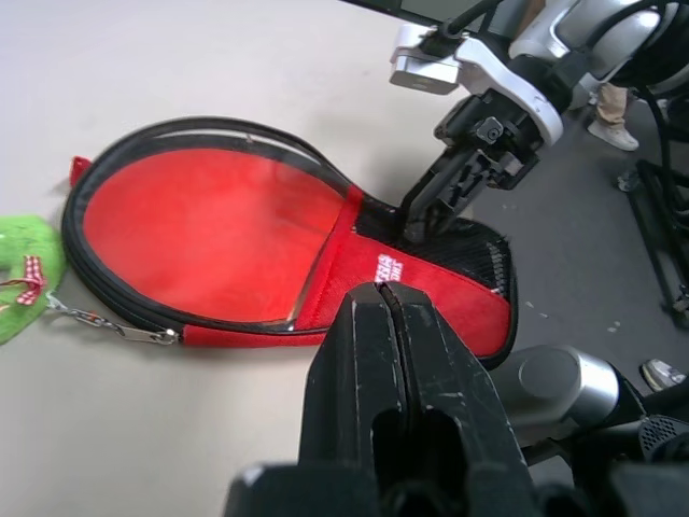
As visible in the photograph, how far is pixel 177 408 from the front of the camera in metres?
0.197

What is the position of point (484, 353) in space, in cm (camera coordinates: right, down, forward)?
(8.4, 5.6, 25.4)

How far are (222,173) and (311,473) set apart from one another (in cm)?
25.9

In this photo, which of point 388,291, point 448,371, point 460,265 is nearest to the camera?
point 448,371

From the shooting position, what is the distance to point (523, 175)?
0.832 ft

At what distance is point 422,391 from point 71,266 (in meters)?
0.218

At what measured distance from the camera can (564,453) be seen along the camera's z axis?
0.347 m

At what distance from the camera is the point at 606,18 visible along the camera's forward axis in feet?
0.798

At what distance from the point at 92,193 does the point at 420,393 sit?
249 millimetres

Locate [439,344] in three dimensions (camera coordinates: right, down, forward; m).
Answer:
(0.016, 0.014, 0.070)

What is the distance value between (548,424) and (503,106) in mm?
251

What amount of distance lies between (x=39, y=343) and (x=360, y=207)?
194mm

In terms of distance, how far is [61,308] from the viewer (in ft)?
0.686

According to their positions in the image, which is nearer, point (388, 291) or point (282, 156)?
point (388, 291)

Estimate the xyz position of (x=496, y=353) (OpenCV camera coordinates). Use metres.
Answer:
(0.092, 0.057, 0.258)

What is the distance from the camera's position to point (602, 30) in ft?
0.803

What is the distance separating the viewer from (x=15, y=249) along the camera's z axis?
211 mm

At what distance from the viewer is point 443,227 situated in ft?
0.899

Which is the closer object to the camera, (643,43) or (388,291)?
(388,291)

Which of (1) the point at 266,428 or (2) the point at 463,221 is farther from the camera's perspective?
(2) the point at 463,221

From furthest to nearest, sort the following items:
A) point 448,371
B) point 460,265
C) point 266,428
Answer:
point 460,265
point 266,428
point 448,371

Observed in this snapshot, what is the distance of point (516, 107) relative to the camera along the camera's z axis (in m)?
0.235

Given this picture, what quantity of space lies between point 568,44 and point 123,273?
28.7 centimetres
